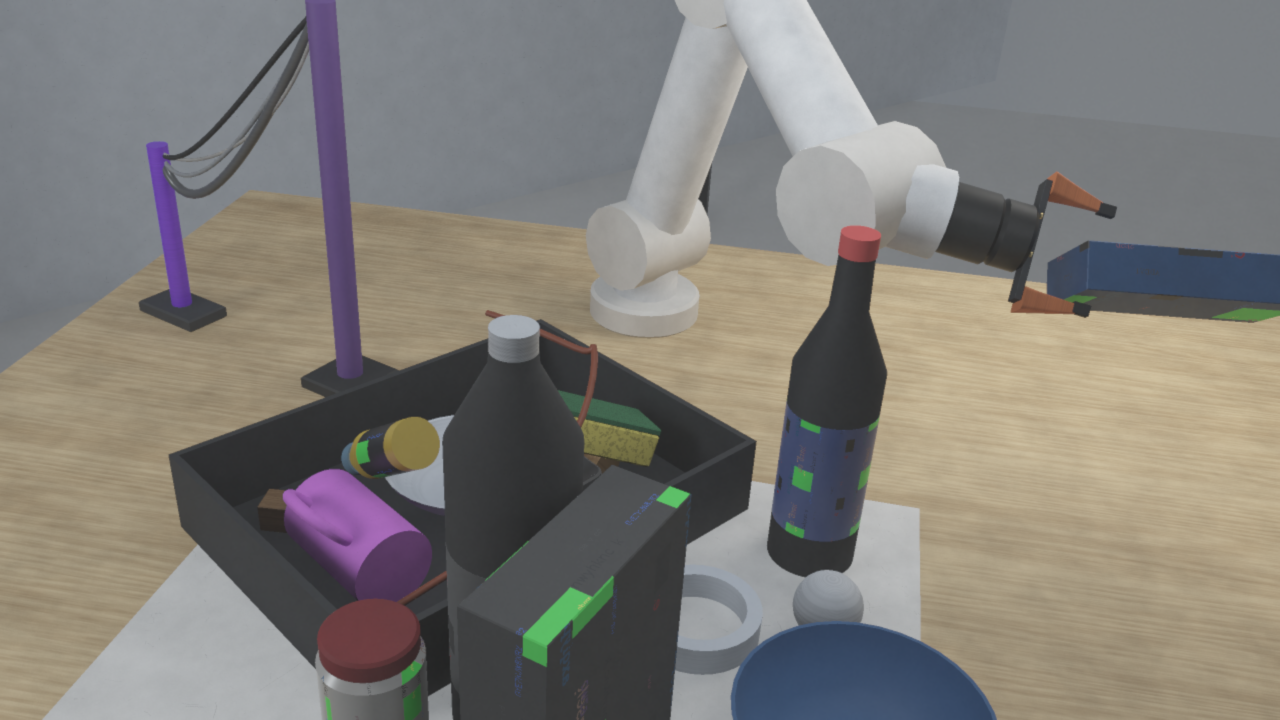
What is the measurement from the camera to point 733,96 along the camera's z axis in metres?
1.186

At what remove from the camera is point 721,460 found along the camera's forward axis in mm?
981

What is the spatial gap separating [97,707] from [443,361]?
0.438m

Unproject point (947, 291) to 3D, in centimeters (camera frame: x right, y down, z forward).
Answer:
(40.3, -9.0, 148.9)

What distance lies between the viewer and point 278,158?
321.0cm

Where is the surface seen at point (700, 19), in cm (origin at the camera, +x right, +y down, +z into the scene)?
(5.9, -33.1, 110.5)

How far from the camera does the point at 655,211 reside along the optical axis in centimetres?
126.5

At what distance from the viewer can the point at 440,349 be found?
1.279 metres

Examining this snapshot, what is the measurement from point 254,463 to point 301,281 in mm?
459

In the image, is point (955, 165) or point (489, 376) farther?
point (955, 165)

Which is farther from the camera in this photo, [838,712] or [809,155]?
[809,155]

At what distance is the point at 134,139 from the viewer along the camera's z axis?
292.5 centimetres

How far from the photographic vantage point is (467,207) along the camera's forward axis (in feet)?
12.203

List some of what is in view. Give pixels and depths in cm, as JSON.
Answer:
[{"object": "mug", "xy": [356, 536], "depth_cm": 87.4}, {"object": "box", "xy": [1168, 281], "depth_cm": 90.6}]

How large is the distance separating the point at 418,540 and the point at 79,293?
98.02 inches

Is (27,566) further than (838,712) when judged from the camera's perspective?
Yes

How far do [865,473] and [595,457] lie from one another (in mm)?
257

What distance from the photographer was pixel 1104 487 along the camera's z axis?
1.111 meters
